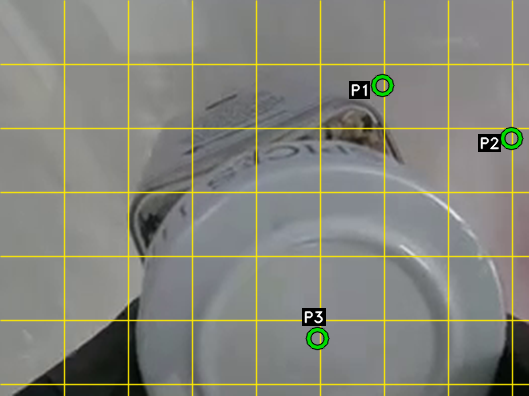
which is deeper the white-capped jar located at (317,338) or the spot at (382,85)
Farther: the spot at (382,85)
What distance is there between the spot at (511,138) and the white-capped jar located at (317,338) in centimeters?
Around 15.9 cm, point to point.
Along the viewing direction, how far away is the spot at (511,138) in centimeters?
Roughly 21.6 cm.
